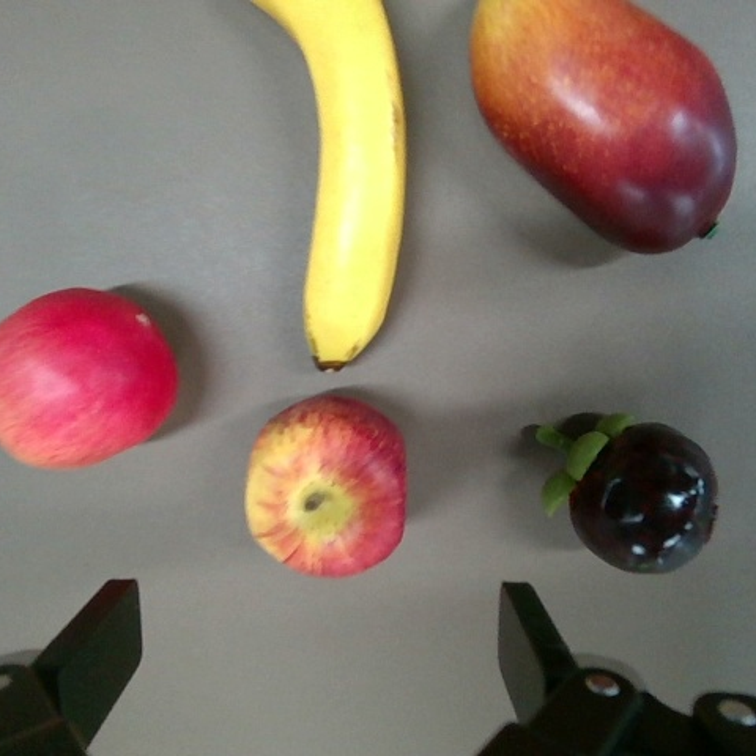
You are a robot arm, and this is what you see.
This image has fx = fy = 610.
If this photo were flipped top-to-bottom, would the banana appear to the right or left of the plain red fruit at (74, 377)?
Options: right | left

right

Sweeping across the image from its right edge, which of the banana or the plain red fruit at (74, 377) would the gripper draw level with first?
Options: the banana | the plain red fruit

the banana

